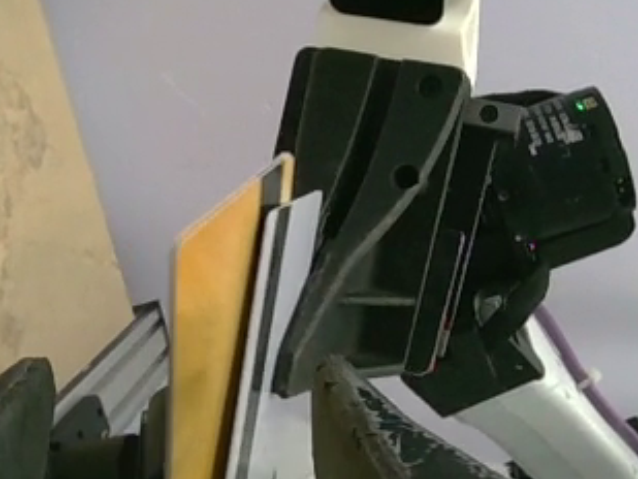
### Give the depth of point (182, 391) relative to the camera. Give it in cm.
16.0 centimetres

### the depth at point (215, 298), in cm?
16.3 centimetres

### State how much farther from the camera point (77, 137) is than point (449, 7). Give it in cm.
43.5 centimetres

